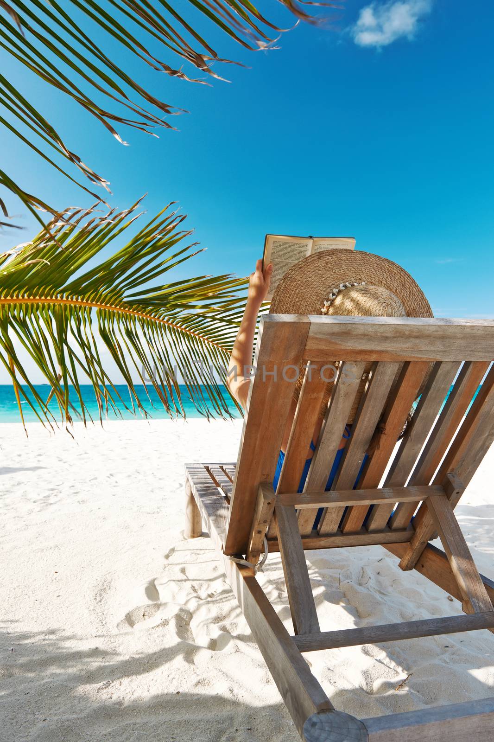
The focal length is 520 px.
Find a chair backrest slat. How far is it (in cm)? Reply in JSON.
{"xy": [264, 422], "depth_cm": 111.4}
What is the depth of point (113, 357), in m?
1.440
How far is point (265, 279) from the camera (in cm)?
144.7
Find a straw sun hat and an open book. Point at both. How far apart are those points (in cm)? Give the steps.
Straw sun hat: pixel (349, 294), depth ≈ 120.7 cm
Open book: pixel (296, 252), depth ≈ 156.3 cm
Gap in the image plane ≈ 19.9 cm
Depth gap = 156.3 - 120.7 = 35.6 cm
Straight-line distance = sqrt(gap in the image plane^2 + depth gap^2) = sqrt(19.9^2 + 35.6^2) = 40.8 cm
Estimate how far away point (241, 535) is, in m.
1.318
